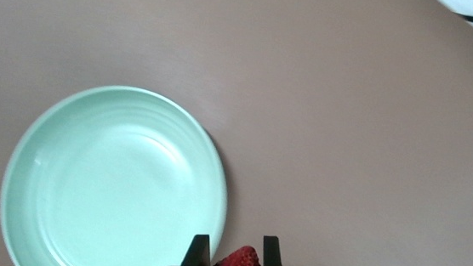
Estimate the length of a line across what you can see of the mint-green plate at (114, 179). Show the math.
Physical span ≈ 20.0 cm
Edge pixels: (4, 234), (214, 145)
Span in pixels = sqrt((214 - 4)^2 + (234 - 145)^2) = 228 px
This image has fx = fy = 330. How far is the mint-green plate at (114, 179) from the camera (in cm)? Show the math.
Distance from the camera = focal length * physical span / span in pixels = 330 * 20.0 / 228 = 28.9 cm
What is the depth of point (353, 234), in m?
0.292
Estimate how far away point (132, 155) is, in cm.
30.7
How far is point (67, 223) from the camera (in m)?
0.302
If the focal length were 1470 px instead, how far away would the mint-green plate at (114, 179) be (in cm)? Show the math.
Distance from the camera = focal length * physical span / span in pixels = 1470 * 20.0 / 228 = 128.9 cm
